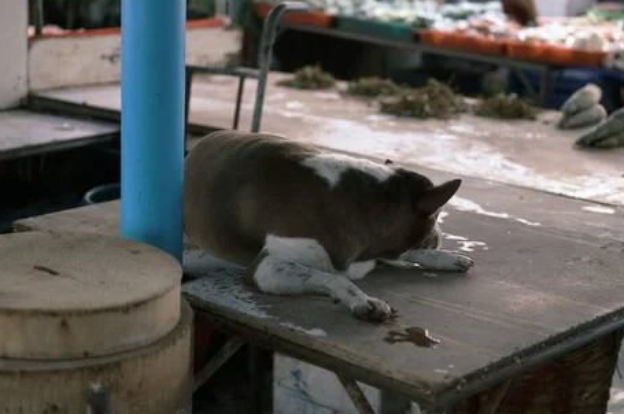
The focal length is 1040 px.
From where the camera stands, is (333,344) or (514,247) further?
(514,247)

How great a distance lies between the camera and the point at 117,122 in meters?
6.48

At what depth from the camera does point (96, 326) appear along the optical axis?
94.8 inches

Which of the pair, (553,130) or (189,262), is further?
(553,130)

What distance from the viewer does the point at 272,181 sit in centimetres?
319

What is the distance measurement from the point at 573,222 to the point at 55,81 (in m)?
4.22

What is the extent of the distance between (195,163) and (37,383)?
1250 mm

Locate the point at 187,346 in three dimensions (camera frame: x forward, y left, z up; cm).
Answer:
(266, 32, -35)

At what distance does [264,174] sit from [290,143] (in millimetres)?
224

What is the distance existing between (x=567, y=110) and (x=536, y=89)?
2758mm

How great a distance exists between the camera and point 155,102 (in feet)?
9.87

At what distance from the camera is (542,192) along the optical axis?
4.92m

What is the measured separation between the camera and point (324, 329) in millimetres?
2826

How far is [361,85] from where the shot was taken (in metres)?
7.89

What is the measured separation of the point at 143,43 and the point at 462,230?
1.59 meters

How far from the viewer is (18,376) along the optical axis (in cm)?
231

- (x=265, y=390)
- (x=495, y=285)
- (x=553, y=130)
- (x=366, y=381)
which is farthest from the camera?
(x=553, y=130)

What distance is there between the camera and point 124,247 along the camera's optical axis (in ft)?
9.47

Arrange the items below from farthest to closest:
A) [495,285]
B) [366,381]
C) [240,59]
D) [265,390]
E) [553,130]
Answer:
[240,59] > [553,130] > [265,390] > [495,285] > [366,381]

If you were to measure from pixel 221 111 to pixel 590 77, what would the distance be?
11.5ft

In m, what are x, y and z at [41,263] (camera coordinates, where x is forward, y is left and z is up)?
(2.70, 0.70, -0.15)

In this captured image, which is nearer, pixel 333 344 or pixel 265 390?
pixel 333 344

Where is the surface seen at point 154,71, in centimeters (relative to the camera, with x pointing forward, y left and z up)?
(299, 45, 39)
